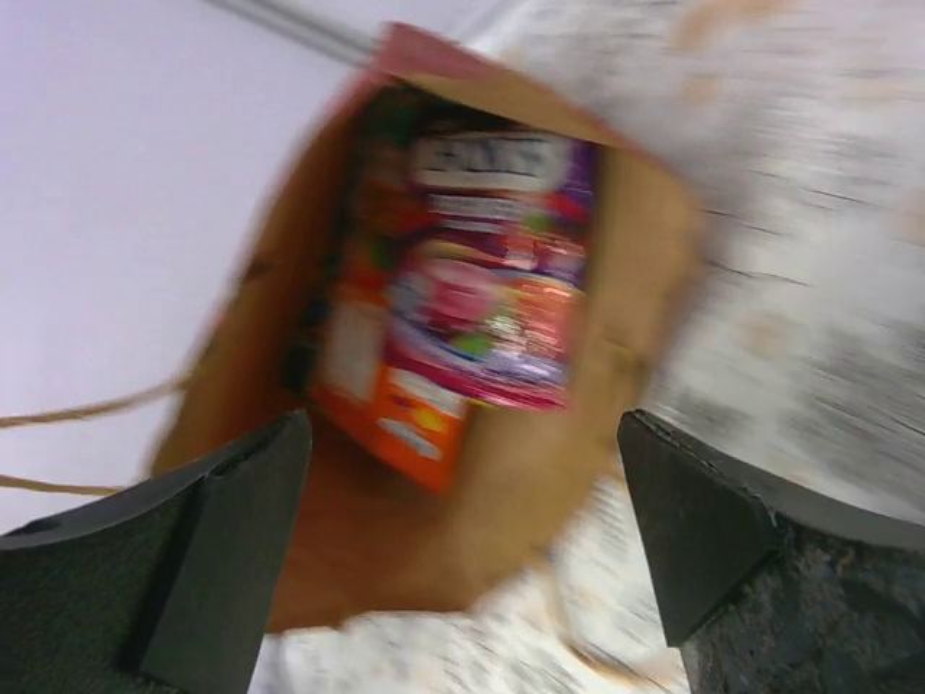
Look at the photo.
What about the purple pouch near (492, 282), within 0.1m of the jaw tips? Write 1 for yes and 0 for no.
0
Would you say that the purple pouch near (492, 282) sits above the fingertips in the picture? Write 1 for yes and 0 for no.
1.
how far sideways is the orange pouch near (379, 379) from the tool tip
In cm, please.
6.1cm to the left.
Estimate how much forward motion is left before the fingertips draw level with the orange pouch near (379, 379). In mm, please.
~158mm.
